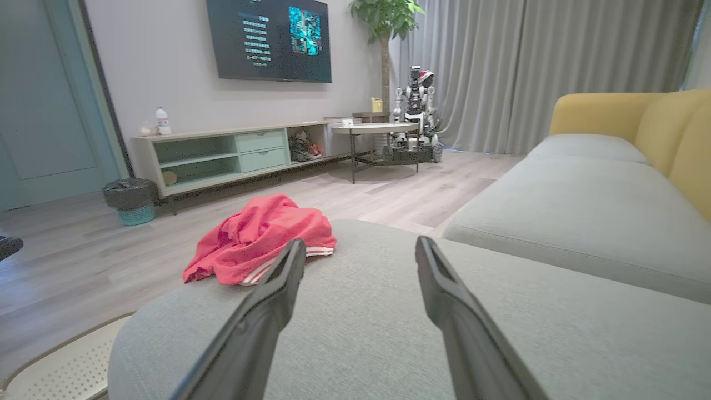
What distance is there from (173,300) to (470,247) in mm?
478

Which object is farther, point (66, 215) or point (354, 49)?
point (354, 49)

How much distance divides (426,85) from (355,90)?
792 millimetres

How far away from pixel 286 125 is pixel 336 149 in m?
0.592

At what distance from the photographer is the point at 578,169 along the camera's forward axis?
1012 mm

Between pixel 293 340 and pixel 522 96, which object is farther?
pixel 522 96

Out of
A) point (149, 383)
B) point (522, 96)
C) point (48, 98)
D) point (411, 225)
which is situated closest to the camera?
point (149, 383)

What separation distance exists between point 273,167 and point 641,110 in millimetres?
2706

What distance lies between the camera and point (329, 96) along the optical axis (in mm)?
2913

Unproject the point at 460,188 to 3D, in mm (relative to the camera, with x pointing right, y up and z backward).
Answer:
(768, 79, -2033)

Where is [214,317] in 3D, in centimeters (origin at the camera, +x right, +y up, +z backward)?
(-18.4, -15.3, -35.3)

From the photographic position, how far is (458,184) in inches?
83.54

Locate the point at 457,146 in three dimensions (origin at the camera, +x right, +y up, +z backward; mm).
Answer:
(1318, 678, -3558)

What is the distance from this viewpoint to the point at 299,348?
0.961 feet

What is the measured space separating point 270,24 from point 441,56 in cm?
215.7

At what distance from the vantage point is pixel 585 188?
2.630 ft

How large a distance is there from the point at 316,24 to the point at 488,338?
298.9cm

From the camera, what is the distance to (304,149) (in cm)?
268.2

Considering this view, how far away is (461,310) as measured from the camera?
73mm

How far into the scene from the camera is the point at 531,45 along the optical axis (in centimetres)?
281.7

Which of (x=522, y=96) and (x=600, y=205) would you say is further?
(x=522, y=96)

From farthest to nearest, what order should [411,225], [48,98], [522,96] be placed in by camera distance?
[522,96] → [48,98] → [411,225]

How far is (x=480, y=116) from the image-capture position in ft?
10.796
